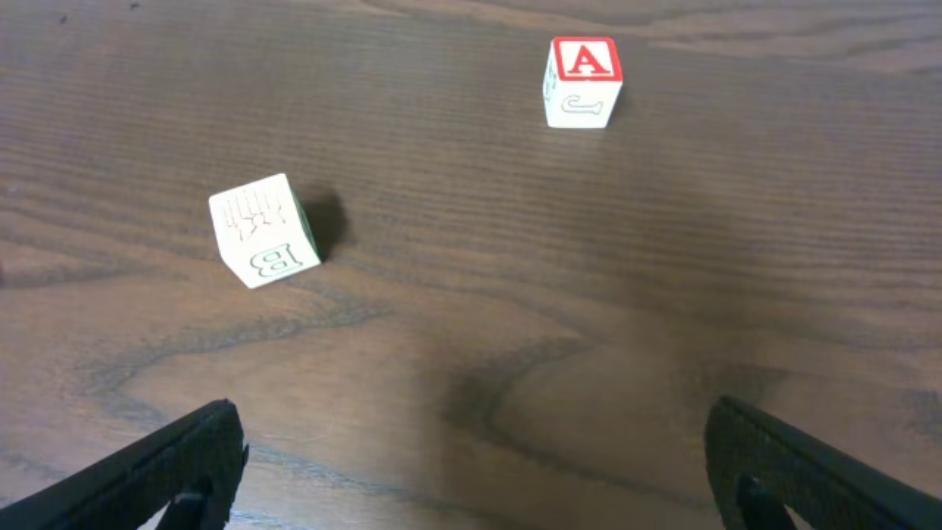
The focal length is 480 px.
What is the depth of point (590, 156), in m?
0.232
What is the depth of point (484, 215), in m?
0.216
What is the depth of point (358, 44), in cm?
26.5
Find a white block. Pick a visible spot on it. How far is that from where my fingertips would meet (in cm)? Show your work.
Where the fingertips would meet: pixel (465, 438), depth ≈ 9.5 cm
White block: pixel (259, 221), depth ≈ 18.0 cm
Ahead = object depth − fingertip depth = 18.0 − 9.5 = 8.5 cm
Right of the fingertips ≈ -7.8 cm
Down from the fingertips ≈ -5.0 cm
Straight-line distance = √(ahead² + right² + down²) = √(8.5² + (-7.8)² + (-5.0)²) = 12.6 cm
